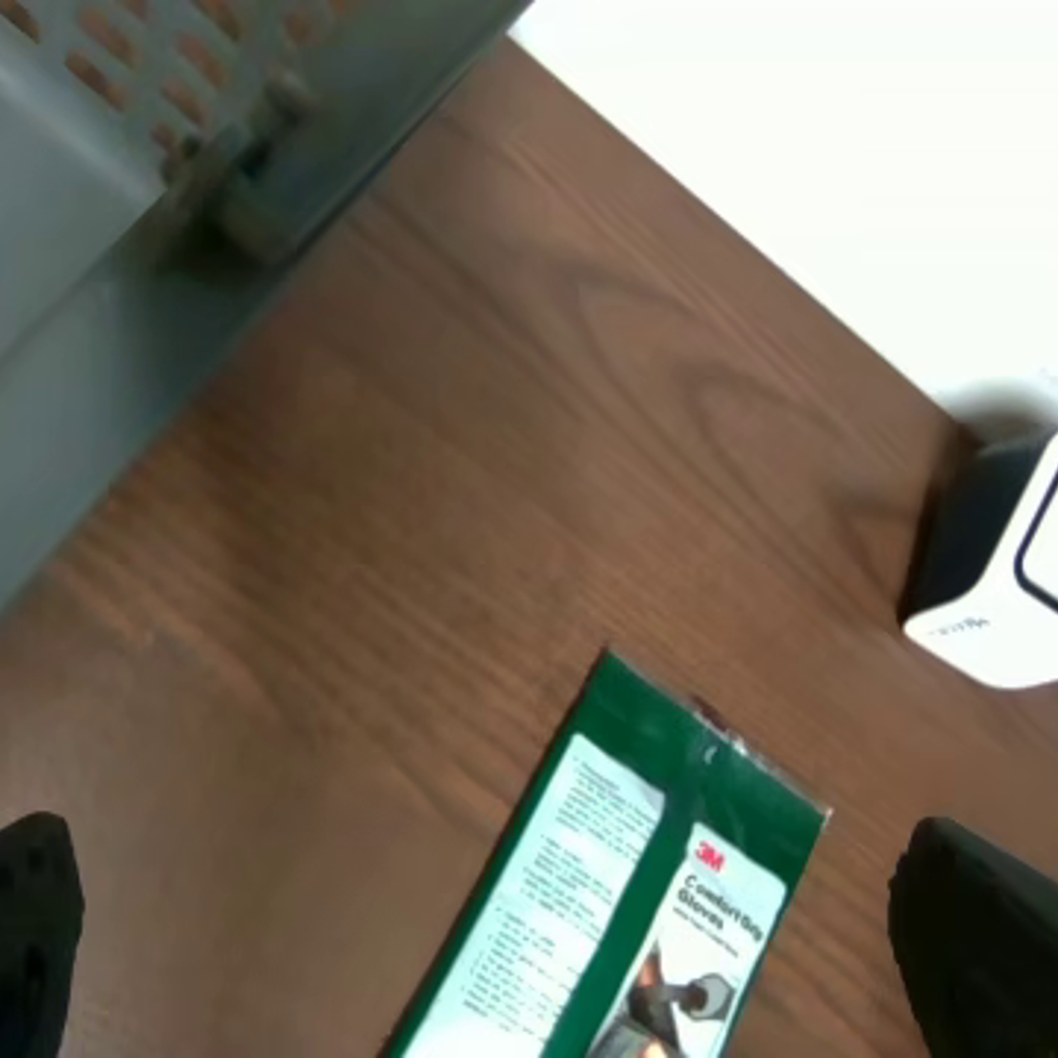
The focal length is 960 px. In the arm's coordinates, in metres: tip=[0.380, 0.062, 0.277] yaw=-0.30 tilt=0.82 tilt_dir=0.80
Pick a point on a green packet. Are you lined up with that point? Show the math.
Green packet: pixel (624, 906)
Where the gripper would land, going straight down: (139, 801)
Error right in the picture ≈ 0.196 m
Error up in the picture ≈ -0.042 m
Picture right, in the arm's axes = (cos(yaw), sin(yaw)) = (cos(-0.30), sin(-0.30)) = (0.955, -0.296)
Picture up, in the arm's axes = (-sin(yaw), cos(yaw)) = (0.296, 0.955)
Move = error right × picture right + error up × picture up = 0.196 × (0.955, -0.296) + (-0.042) × (0.296, 0.955) = (0.175, -0.098) m
Goal = tip + move = (0.380, 0.062) + (0.175, -0.098) = (0.555, -0.036) m
Distance to move = √(0.175² + (-0.098)²) = 0.201 m
Lined up (within 0.02 m)? 0.201 ≥ 0.02, so no
